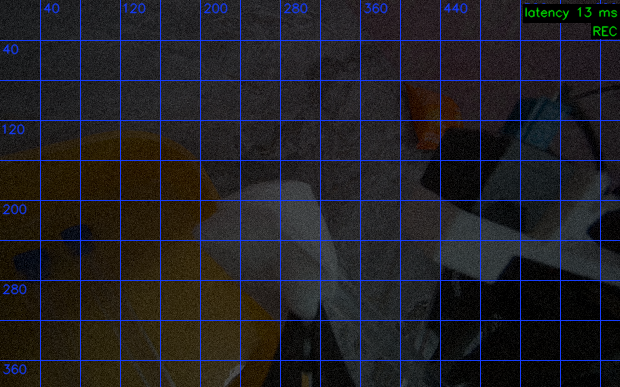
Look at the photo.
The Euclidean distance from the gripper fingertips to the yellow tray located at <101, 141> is 16.9 cm.
